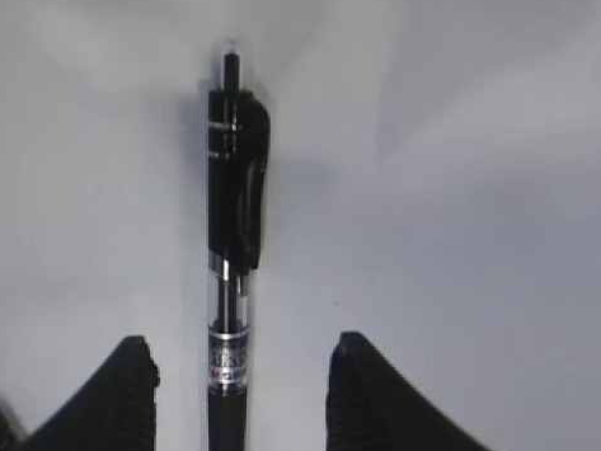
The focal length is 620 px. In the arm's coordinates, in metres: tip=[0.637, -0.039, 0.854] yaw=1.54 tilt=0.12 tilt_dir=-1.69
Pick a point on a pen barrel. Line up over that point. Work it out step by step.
Pen barrel: at (228, 407)
Going straight down, the gripper lands at: (255, 241)
Offset right in the image ≈ -0.006 m
Offset up in the image ≈ -0.050 m
Image right, in the arm's axes = (cos(yaw), sin(yaw)) = (cos(1.54), sin(1.54)) = (0.031, 1.000)
Image up, in the arm's axes = (-sin(yaw), cos(yaw)) = (-1.000, 0.031)
Move = offset right × image right + offset up × image up = -0.006 × (0.031, 1.000) + (-0.050) × (-1.000, 0.031) = (0.050, -0.008) m
Target = tip + move = (0.637, -0.039) + (0.050, -0.008) = (0.687, -0.047) m
Distance to move = √(0.050² + (-0.008)²) = 0.051 m
Lined up to begin with (within 0.02 m)? 0.051 ≥ 0.02, so no
